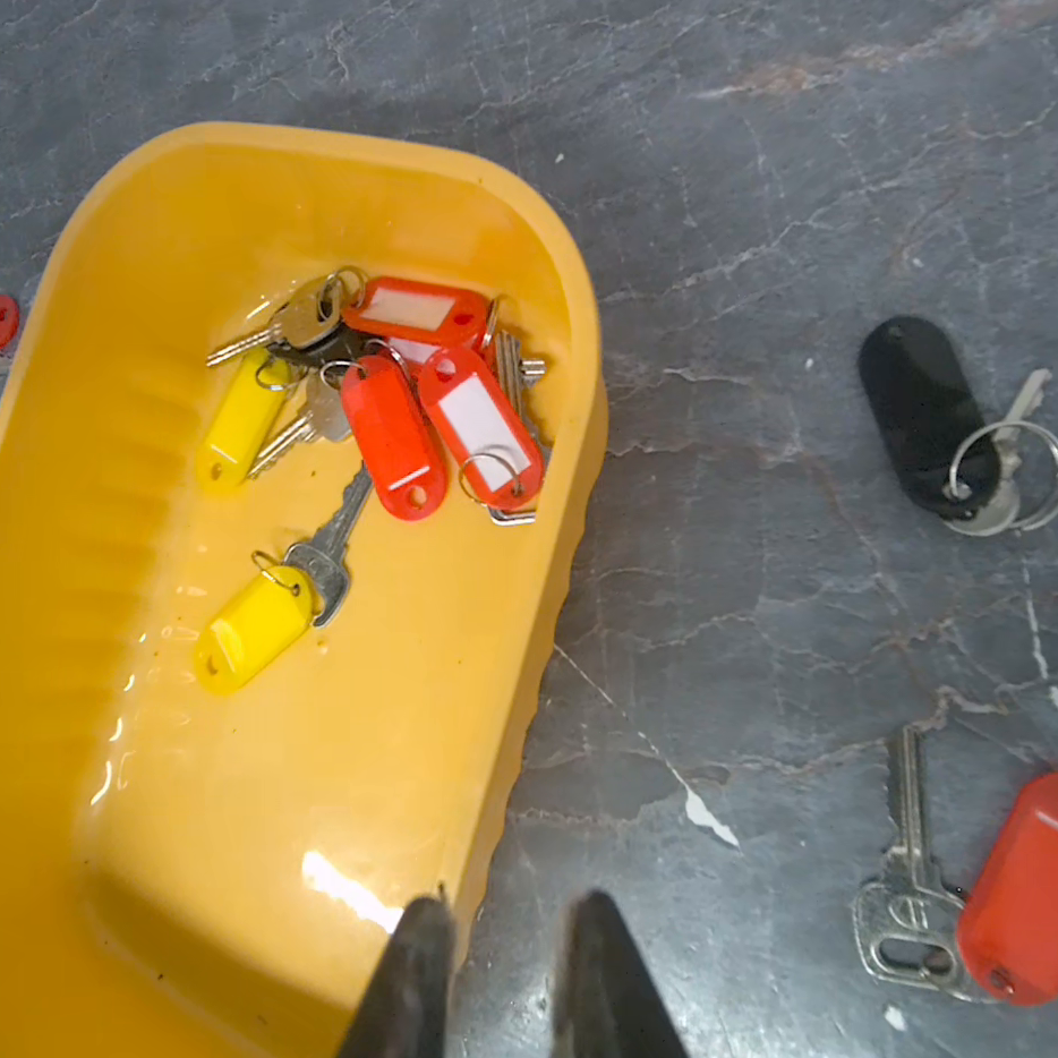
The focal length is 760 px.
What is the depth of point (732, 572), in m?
0.203
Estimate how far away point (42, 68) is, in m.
0.331
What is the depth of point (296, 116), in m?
0.279
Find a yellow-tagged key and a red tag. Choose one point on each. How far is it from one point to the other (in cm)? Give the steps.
Yellow-tagged key: at (255, 629), depth ≈ 24.2 cm
Red tag: at (399, 449), depth ≈ 23.0 cm
Gap across the image ≈ 7.1 cm
Depth gap = 24.2 - 23.0 = 1.2 cm
Total distance = √(gap across the image² + depth gap²) = √(7.1² + 1.2²) = 7.2 cm
